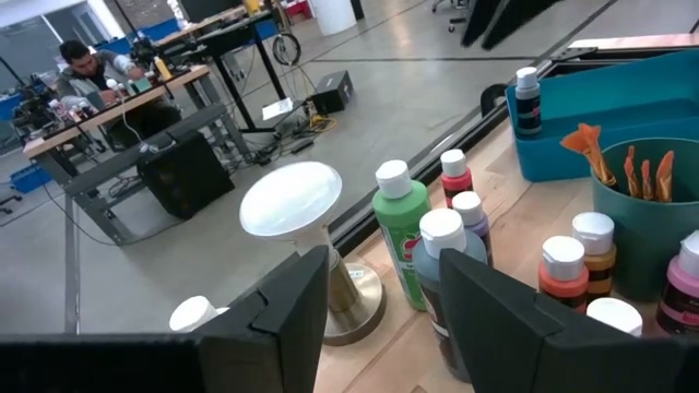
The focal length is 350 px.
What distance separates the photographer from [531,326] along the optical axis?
61 millimetres

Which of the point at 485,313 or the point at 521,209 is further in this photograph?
the point at 521,209

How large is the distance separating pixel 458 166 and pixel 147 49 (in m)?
2.943

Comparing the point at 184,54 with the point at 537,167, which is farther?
the point at 184,54

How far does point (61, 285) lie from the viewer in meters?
2.363

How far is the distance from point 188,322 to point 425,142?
89.43 inches

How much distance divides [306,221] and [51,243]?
3.669 meters

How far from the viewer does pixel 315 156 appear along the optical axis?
8.863 ft

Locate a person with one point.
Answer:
(83,68)

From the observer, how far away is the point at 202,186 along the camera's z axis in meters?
2.537

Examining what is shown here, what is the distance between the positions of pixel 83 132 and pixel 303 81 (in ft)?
8.033

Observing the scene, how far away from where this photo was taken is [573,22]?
3.214m

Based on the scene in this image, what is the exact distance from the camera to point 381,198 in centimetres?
30.6

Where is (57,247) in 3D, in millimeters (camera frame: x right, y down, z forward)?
(-2429, 391, 2879)

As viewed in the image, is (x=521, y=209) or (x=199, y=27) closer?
(x=521, y=209)

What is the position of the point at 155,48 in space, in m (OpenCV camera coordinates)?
(-1.477, -1.135, 2.629)

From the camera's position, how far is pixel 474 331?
0.083 meters

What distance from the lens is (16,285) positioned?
2.549m
